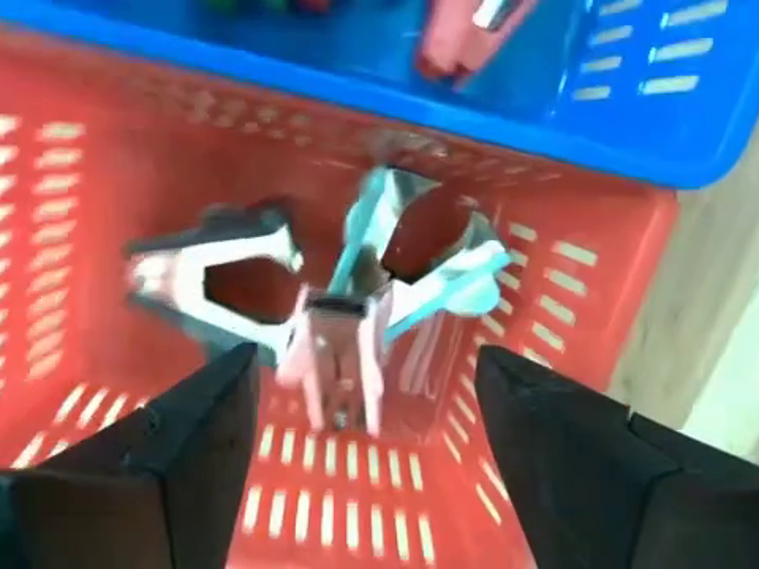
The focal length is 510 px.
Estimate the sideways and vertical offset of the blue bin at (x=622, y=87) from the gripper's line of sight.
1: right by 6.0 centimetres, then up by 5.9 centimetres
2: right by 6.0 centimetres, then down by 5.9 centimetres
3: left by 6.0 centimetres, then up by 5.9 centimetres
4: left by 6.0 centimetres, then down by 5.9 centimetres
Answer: 1
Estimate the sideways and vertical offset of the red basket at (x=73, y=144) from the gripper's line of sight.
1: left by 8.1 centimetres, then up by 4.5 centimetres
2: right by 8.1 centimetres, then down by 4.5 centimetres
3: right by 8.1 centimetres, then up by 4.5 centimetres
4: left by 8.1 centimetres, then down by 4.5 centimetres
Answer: 1
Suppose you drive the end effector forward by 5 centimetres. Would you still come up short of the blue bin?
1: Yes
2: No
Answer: 2
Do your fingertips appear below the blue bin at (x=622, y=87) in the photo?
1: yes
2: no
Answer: 1
